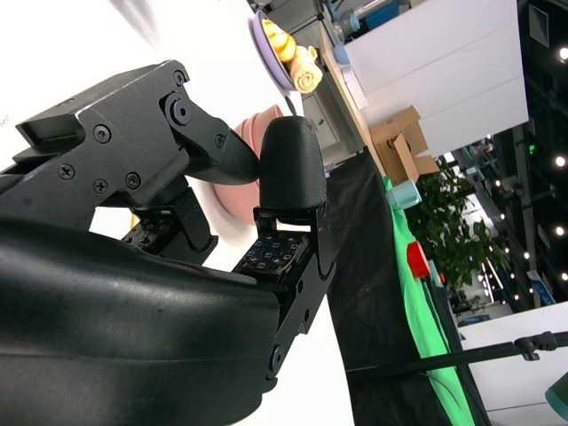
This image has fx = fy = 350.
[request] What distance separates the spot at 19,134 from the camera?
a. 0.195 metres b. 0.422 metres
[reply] a
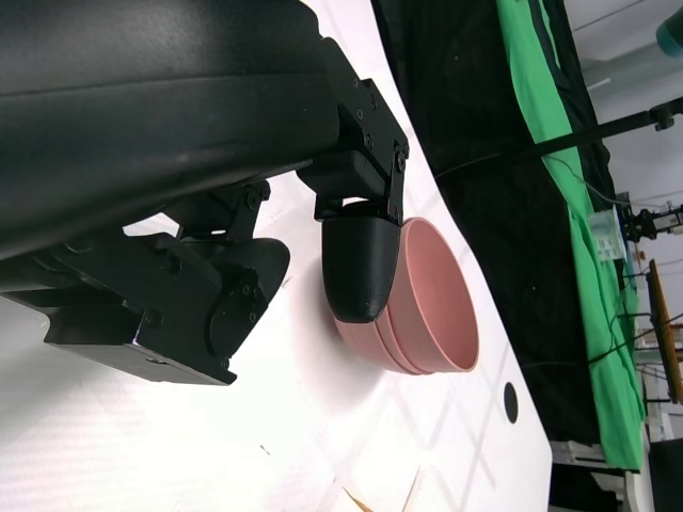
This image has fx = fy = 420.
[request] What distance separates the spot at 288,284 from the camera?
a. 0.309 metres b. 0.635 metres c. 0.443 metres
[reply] a
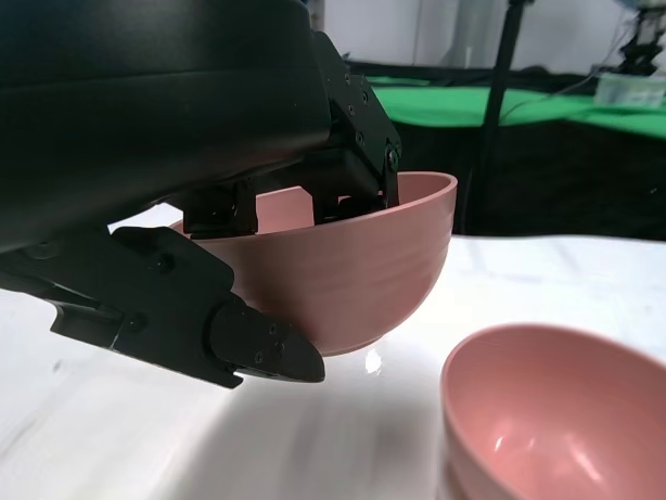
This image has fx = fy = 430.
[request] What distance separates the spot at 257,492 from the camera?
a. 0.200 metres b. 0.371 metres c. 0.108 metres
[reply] a
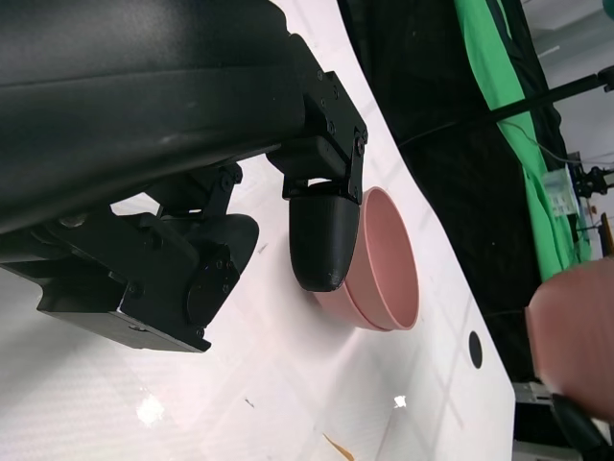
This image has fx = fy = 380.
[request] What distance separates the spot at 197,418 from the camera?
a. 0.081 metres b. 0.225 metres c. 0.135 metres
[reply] b
